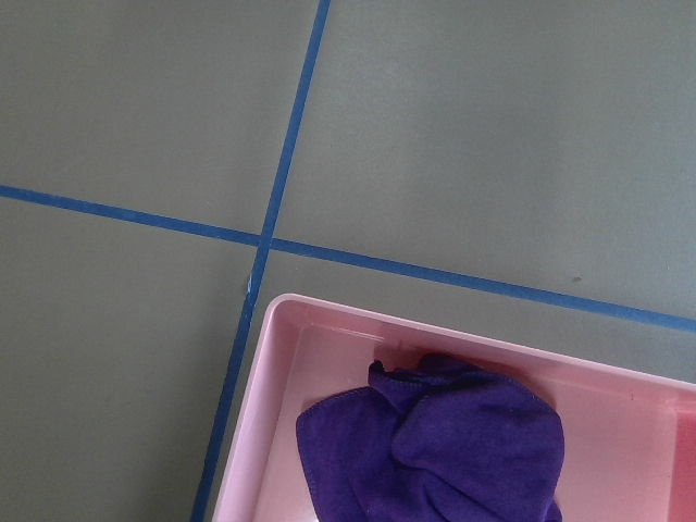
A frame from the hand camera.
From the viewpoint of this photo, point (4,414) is 40.4 centimeters away.
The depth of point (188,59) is 46.2 centimeters.
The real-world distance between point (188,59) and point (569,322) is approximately 40.5 centimeters.
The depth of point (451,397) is 36.0 centimeters.
